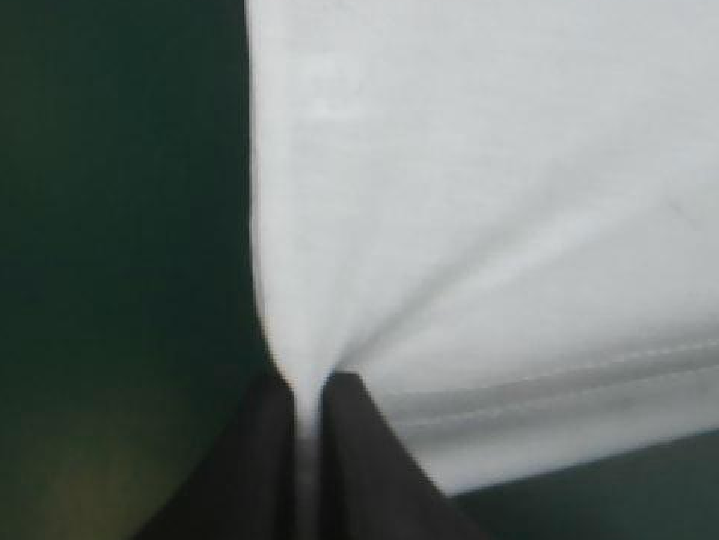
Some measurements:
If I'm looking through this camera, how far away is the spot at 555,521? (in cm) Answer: I'd say 18.3 centimeters.
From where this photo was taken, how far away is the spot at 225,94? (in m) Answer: 0.210 meters.
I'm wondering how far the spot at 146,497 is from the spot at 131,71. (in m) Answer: Around 0.119 meters.
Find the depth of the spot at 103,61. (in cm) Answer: It's 21.5 centimeters away.
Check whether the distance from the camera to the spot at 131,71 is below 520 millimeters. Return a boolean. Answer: true
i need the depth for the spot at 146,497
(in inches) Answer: 7.5 inches from the camera.
